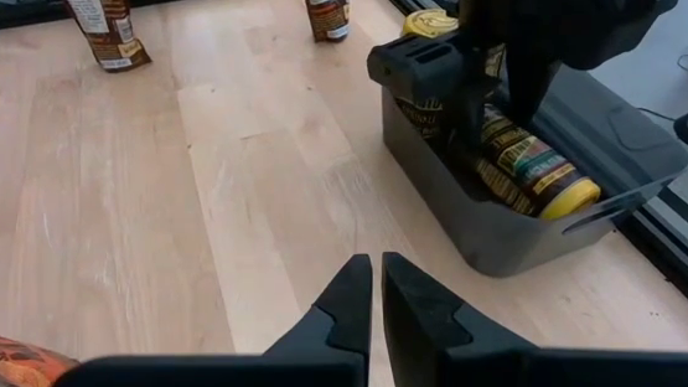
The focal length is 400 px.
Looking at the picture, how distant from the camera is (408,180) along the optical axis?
1.134 feet

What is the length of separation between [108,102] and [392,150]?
0.294 meters

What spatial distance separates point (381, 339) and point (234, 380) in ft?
0.785

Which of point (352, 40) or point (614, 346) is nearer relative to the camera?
point (614, 346)

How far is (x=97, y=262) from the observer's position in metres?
0.290

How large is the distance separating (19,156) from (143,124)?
0.360 feet

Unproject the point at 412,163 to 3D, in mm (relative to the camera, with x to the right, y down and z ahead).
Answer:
(54, -24, 324)

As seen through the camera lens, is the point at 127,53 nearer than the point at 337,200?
No

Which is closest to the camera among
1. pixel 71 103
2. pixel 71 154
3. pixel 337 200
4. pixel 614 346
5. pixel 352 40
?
pixel 614 346

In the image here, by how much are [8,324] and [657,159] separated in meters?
0.444

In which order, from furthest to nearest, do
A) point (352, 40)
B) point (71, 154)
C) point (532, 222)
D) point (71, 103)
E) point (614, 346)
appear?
point (352, 40)
point (71, 103)
point (71, 154)
point (614, 346)
point (532, 222)

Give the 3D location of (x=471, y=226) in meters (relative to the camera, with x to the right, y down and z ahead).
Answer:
(0.083, 0.022, 0.265)

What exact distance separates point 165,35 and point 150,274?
33.8 cm

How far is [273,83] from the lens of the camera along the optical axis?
432 mm

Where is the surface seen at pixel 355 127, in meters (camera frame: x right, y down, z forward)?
(0.010, -0.064, 0.388)

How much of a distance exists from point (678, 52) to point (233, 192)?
245.9 cm

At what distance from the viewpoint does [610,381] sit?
0.036 metres

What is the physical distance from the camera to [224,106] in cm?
40.6

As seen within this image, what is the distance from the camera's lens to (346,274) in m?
0.089

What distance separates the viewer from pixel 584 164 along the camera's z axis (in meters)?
0.326

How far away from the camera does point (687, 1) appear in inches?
90.89

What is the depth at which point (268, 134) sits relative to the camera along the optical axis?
1.246ft

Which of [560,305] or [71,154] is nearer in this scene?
[560,305]
